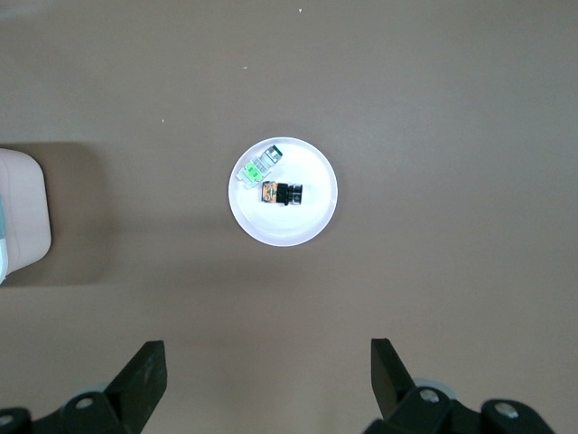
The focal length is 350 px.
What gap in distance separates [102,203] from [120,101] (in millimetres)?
182

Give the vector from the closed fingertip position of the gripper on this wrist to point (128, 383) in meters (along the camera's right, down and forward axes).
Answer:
(-0.043, -0.005, -0.048)

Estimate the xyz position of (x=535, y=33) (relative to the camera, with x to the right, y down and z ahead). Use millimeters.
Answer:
(399, -304, 568)

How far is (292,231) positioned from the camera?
0.616 meters

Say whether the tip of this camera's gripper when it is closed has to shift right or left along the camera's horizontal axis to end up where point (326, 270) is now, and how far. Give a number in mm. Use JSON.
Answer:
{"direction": "right", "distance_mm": 74}

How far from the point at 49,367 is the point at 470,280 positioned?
0.806 meters

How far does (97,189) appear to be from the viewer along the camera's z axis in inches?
24.42

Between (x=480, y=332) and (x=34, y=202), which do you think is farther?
(x=480, y=332)

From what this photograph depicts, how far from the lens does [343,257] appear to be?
2.041 feet

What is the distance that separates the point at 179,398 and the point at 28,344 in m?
0.305

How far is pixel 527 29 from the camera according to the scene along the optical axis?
22.35 inches

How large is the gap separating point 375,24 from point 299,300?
48.9 centimetres

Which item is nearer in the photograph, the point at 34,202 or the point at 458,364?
the point at 34,202

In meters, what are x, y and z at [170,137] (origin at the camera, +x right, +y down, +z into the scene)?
(-0.210, -0.140, 0.606)

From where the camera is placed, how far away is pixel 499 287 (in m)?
0.620

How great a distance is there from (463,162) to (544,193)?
15.1 centimetres

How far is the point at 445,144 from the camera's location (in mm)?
593

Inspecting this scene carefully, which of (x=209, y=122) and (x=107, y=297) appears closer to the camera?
(x=209, y=122)

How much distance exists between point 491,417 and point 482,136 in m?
0.598

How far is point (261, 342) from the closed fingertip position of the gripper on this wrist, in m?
0.513

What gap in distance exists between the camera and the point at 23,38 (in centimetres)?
59.2

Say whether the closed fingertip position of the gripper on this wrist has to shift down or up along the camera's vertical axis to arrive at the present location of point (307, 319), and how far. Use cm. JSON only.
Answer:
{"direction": "down", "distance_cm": 12.5}

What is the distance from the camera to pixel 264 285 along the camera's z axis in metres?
0.633

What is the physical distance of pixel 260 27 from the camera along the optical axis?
0.579 meters

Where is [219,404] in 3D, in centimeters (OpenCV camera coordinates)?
(-13.6, 35.5, 66.3)
